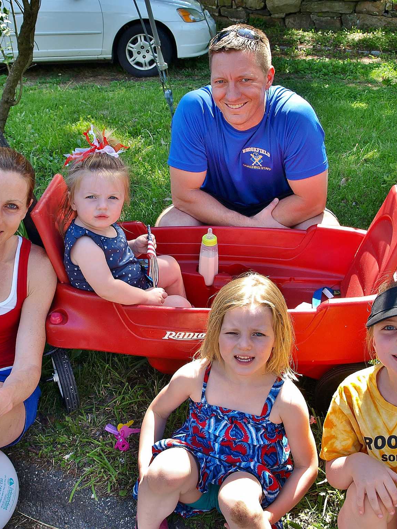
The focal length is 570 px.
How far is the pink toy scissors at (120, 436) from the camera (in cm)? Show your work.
Edges: (104, 428), (140, 428)
Actual size across the view ≈ 14.6 cm
Size in the image = 140 - 104 = 36 px
Depth = focal length * actual size / size in the image = 570 * 14.6 / 36 = 231.2 cm
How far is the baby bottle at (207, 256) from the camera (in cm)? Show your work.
Edges: (211, 227), (206, 285)
Actual size across the view ≈ 26.4 cm
Size in the image = sqrt((211 - 206)^2 + (285 - 227)^2) = 58 px
Depth = focal length * actual size / size in the image = 570 * 26.4 / 58 = 259.4 cm
